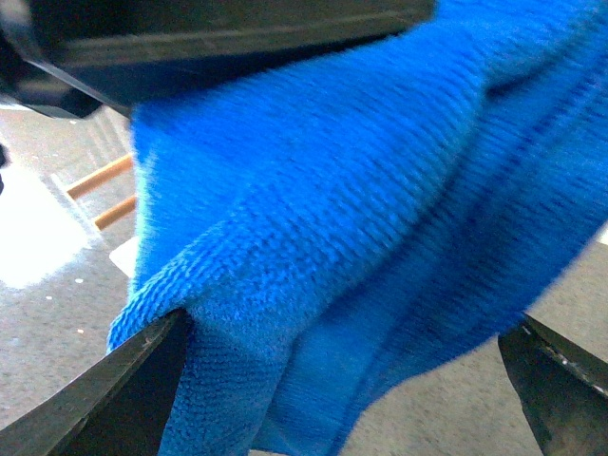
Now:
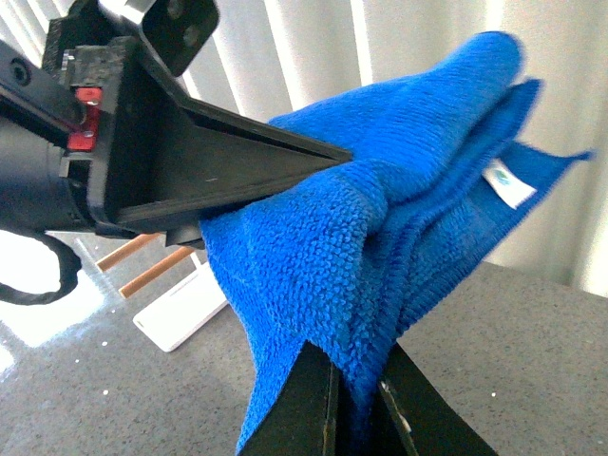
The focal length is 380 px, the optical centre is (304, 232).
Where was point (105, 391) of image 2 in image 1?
[80, 331]
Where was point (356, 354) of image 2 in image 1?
on the gripper
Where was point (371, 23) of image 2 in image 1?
out of view
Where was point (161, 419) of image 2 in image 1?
hidden
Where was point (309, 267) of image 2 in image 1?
moved
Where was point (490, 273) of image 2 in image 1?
hidden
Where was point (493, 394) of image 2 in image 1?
hidden
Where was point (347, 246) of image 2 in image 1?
moved
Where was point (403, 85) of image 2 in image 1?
out of view
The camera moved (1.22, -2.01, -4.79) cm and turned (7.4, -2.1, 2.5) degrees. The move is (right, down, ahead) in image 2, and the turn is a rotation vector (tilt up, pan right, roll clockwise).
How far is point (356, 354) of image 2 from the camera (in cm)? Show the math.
Same point in image 1: it moves with the camera, so can't triangulate
Estimated depth ~ 7.3 cm
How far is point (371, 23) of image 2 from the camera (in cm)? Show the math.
Same point in image 1: out of view, so can't triangulate
Estimated depth ~ 44.4 cm
